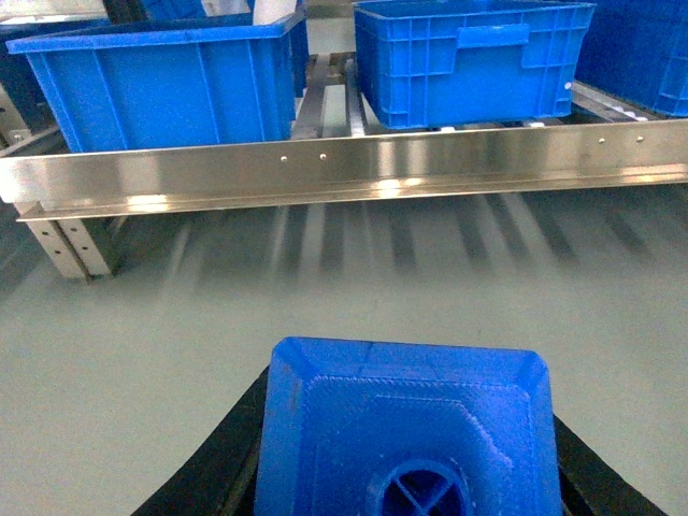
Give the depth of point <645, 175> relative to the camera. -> ~27 in
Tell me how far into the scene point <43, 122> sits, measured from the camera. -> ~31 in
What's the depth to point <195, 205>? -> ~27 in
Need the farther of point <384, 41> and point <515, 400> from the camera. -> Point <384, 41>
